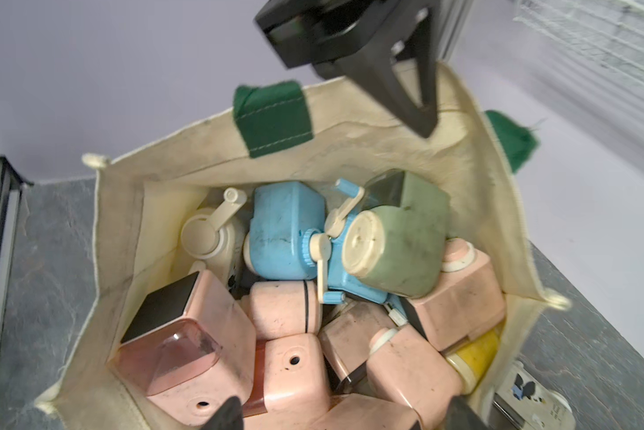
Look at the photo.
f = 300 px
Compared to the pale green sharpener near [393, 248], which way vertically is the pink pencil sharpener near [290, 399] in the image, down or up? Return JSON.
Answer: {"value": "down"}
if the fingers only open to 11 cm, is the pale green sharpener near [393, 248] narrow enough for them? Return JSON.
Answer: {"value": true}
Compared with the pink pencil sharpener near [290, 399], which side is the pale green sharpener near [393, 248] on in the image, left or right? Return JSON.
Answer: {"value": "right"}
